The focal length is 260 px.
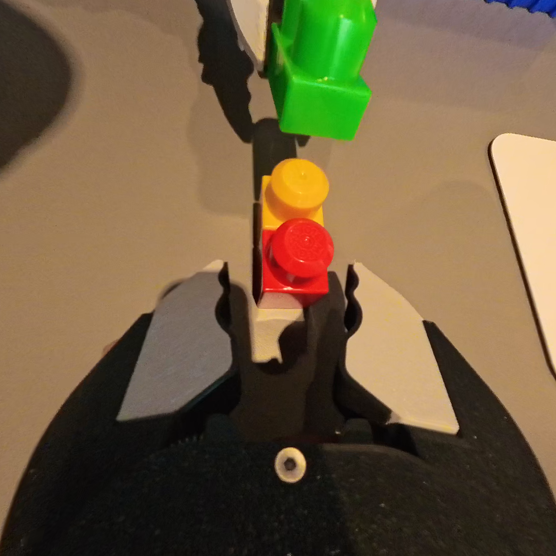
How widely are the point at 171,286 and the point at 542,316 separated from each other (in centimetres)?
24.8

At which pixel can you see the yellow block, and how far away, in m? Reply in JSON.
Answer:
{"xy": [296, 193], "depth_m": 0.113}

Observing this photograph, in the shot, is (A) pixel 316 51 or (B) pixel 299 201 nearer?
(A) pixel 316 51

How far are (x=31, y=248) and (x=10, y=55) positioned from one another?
14.4 cm

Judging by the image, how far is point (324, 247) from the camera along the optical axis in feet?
0.360

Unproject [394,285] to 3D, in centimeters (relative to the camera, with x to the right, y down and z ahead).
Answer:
(7.8, 0.5, 17.3)

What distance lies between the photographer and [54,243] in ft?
0.495

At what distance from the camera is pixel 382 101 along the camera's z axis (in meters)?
0.225

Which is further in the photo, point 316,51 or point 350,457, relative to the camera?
point 316,51

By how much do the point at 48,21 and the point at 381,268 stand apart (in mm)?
295

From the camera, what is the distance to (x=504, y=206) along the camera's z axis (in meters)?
0.209

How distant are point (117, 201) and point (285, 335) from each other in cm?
12.9

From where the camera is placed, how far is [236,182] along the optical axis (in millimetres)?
180

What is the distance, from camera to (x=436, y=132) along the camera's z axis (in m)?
0.224

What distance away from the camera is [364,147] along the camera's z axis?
0.207 m

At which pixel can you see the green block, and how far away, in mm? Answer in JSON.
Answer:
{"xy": [320, 60], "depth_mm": 91}

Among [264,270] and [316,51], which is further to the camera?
[264,270]

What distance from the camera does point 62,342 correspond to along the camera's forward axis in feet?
0.449

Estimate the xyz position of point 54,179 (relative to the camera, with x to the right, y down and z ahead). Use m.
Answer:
(-0.131, -0.059, 0.162)
